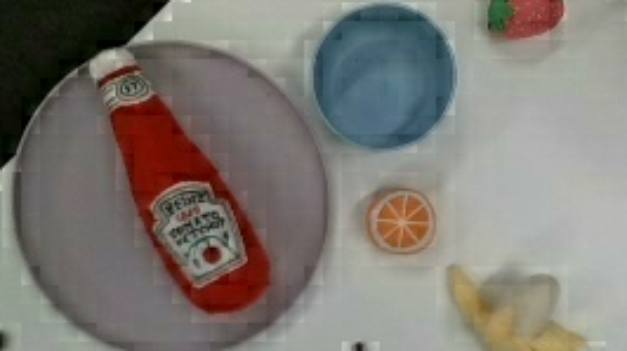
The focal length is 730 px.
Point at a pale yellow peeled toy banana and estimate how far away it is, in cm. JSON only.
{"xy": [515, 349], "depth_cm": 57.5}
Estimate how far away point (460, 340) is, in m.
0.585
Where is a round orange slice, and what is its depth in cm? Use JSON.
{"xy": [399, 213], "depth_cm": 57.9}
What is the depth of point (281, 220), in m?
0.580
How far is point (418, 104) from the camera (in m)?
0.578
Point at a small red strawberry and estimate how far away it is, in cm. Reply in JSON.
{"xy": [524, 20], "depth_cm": 57.8}
